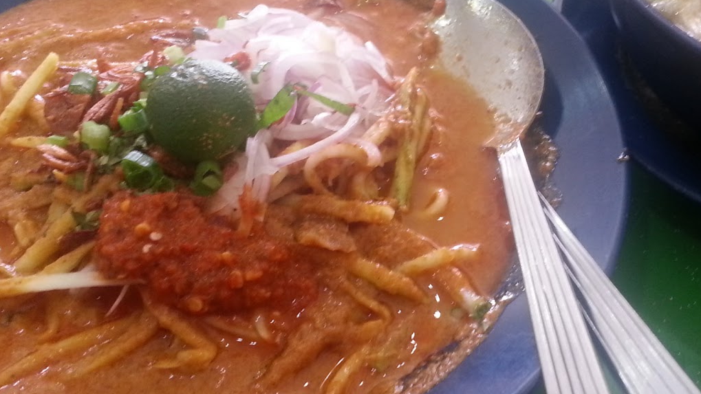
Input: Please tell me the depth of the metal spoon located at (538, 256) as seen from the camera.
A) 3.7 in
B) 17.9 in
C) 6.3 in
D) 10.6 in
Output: D
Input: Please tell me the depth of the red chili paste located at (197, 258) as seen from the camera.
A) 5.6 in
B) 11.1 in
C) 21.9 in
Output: B
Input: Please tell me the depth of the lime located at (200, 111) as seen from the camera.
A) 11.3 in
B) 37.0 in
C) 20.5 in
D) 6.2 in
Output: A
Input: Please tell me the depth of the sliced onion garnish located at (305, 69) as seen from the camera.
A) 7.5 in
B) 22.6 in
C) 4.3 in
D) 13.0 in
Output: D
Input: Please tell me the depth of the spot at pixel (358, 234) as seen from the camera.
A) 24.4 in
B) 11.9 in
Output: B
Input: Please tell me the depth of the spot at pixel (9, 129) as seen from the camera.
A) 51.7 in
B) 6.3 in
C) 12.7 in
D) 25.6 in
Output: C
